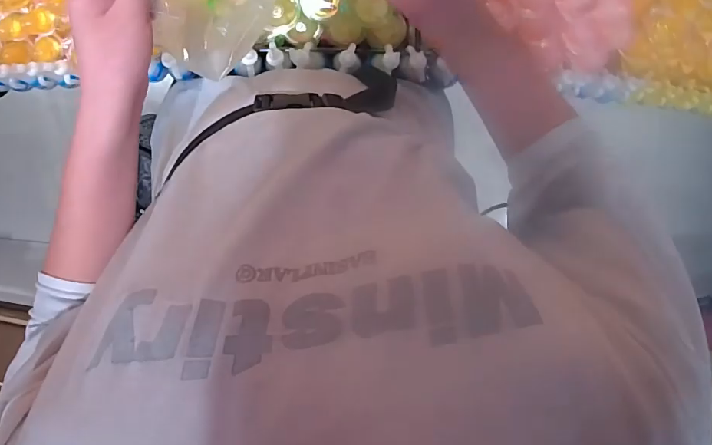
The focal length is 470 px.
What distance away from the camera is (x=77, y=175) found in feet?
1.034

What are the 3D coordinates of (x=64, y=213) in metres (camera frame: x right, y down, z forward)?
(-0.234, -0.004, 0.331)

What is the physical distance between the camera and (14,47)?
46.5cm

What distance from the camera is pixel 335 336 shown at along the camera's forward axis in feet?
0.761

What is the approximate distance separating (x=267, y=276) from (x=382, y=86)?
0.883ft

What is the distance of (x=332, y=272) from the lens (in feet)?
0.867

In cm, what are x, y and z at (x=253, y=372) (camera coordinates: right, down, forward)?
(-4.6, 7.2, 21.3)

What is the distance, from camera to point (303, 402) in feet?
0.666

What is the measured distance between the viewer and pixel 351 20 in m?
0.555

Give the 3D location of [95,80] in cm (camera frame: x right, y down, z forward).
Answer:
(-18.1, -10.0, 28.6)

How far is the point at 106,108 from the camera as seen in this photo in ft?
0.974

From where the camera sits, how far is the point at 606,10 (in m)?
0.501

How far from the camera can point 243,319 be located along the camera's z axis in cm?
23.5

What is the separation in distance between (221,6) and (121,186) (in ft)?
0.914
